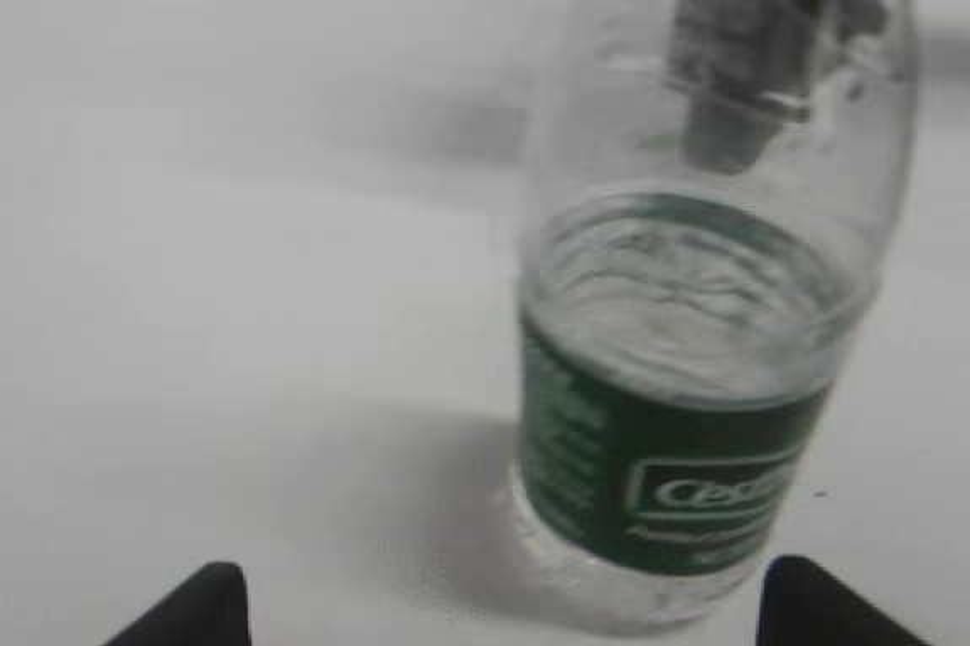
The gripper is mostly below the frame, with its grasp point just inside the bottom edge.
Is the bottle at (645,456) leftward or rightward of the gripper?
Right
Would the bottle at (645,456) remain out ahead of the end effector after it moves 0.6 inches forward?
Yes
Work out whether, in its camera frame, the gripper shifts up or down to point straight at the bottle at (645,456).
Up
